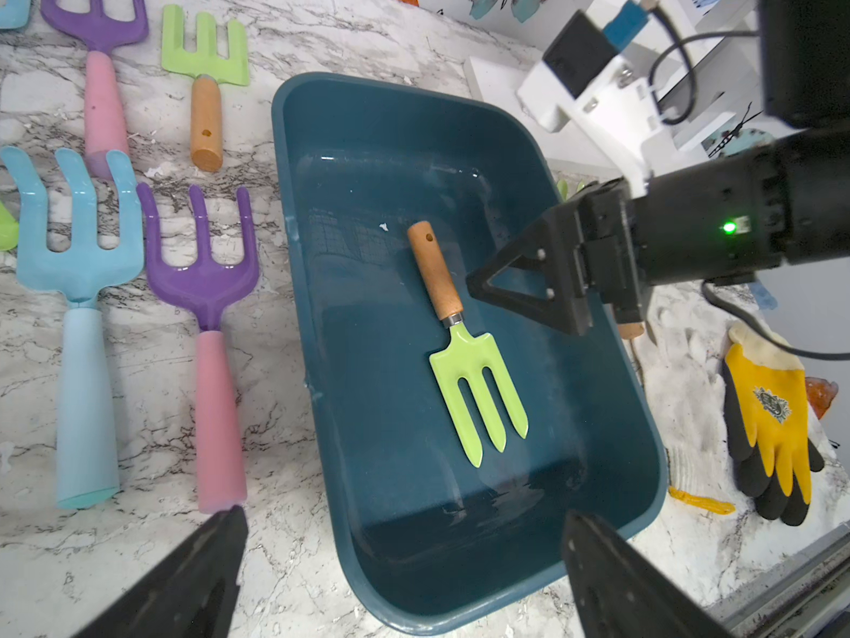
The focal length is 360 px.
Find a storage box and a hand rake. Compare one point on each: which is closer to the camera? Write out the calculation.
Storage box: pixel (306, 304), depth ≈ 20.7 cm
Hand rake: pixel (462, 349), depth ≈ 31.1 cm
Comparison: 20.7 < 31.1
Answer: storage box
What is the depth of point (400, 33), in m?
0.464
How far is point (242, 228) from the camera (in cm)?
28.6
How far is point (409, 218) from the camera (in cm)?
34.9
